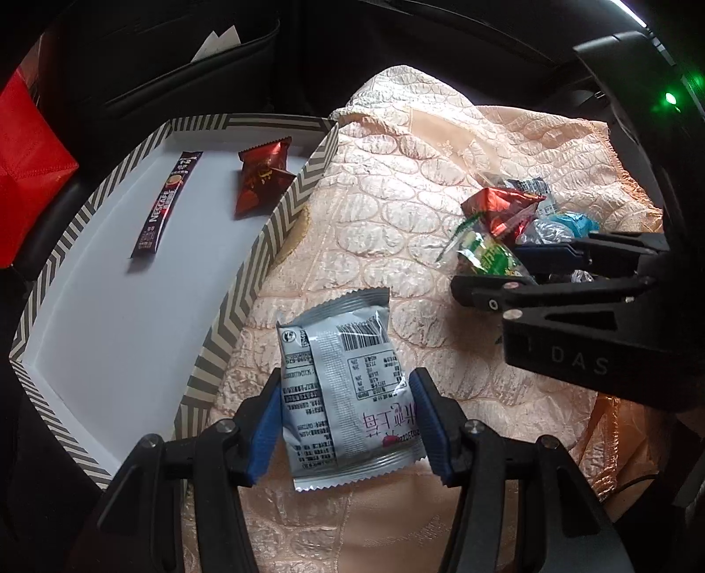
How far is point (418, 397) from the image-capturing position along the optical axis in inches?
3.90

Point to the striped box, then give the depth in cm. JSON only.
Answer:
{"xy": [246, 273], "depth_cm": 13.6}

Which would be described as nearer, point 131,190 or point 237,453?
point 237,453

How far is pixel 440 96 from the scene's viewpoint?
1.077ft

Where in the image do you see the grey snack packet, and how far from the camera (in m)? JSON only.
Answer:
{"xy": [344, 388], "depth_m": 0.102}

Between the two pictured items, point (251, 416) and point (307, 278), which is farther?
point (307, 278)

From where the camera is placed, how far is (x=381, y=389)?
0.342ft

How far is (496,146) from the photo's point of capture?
0.956 ft

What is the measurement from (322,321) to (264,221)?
114mm

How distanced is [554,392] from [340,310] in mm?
149

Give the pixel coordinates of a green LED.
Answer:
(671, 97)

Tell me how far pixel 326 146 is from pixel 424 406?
0.201 meters

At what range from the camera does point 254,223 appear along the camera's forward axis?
0.612 feet

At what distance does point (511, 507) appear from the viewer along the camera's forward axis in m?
0.099

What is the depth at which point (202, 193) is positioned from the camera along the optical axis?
201 millimetres

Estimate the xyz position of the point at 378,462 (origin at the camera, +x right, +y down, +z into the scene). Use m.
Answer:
(0.012, 0.066, 0.098)

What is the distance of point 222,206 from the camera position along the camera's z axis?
194mm

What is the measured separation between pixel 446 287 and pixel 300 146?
19.1 centimetres

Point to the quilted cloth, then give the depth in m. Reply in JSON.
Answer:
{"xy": [397, 212], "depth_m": 0.186}

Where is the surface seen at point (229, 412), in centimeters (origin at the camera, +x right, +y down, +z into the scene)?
(-6.4, 5.9, 12.8)
